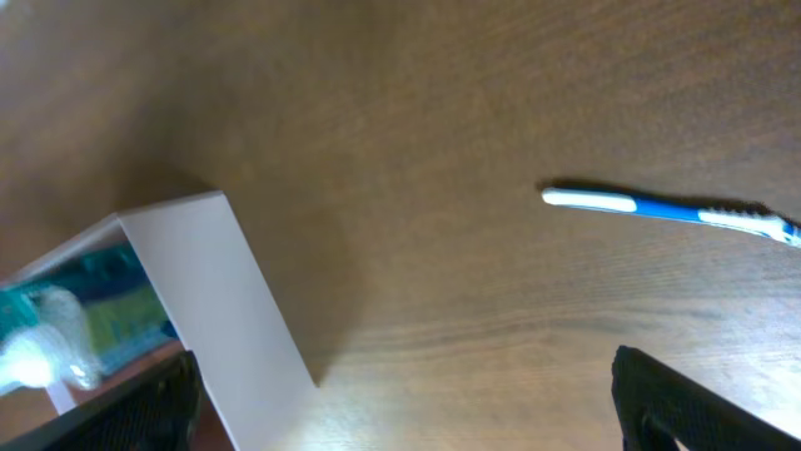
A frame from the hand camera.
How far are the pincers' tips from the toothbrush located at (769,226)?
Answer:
22.5 centimeters
